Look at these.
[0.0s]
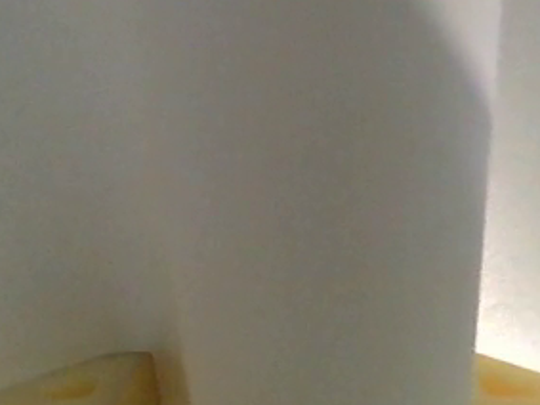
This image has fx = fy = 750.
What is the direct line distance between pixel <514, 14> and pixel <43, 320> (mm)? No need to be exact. 69 mm
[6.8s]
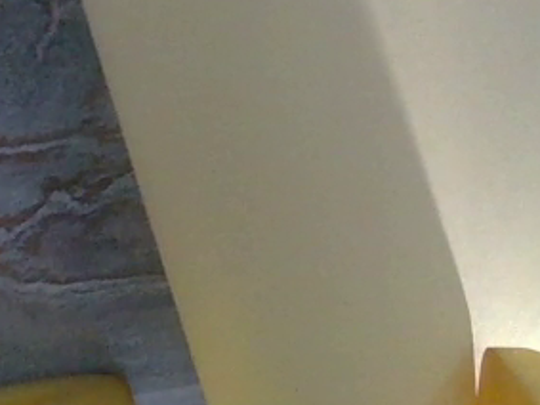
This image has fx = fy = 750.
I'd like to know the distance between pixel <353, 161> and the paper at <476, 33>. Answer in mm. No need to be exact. 21 mm
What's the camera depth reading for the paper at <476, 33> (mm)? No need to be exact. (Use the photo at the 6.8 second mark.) 85 mm
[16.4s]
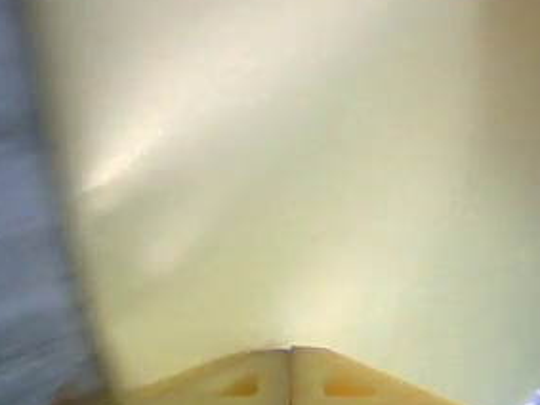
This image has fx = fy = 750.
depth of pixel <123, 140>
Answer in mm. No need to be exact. 73 mm
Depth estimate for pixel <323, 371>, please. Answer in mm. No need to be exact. 85 mm
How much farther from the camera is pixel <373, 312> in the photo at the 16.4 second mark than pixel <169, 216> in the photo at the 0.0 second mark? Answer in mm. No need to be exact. 33 mm
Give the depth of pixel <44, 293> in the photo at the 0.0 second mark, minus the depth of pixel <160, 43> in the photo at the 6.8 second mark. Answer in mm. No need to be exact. 20 mm
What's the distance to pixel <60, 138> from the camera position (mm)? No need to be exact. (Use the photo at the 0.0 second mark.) 86 mm
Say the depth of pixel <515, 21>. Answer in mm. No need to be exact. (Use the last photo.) 118 mm
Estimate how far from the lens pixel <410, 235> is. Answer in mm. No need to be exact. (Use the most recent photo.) 123 mm
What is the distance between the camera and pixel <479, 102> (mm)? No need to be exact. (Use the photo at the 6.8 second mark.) 90 mm
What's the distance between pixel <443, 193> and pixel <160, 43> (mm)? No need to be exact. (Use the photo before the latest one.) 41 mm
